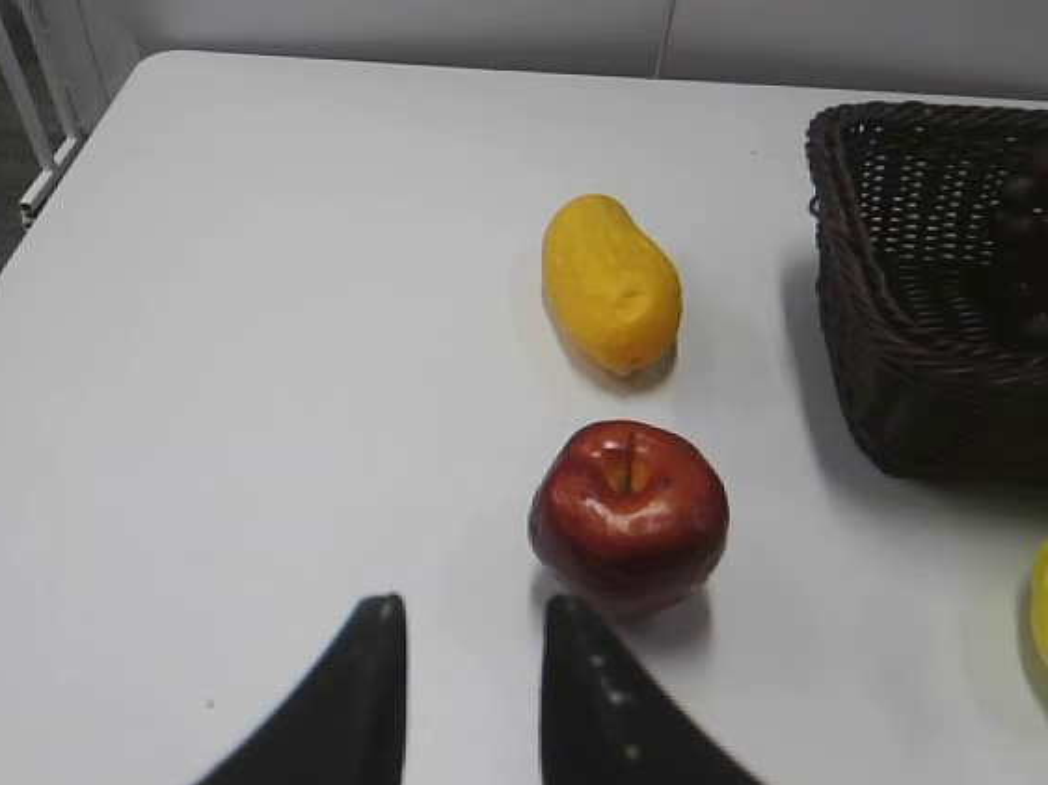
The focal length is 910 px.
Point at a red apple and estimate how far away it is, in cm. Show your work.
Position in the image: (630, 516)
Edges: (555, 461), (710, 573)
Size in the image = sqrt((710 - 555)^2 + (573 - 461)^2) = 191 px
True size: about 6.8 cm
Distance = focal length * true size / size in the image = 910 * 6.8 / 191 = 32.4 cm
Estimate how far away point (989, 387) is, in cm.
33.6
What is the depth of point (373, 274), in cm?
49.3
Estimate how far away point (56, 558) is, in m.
0.381
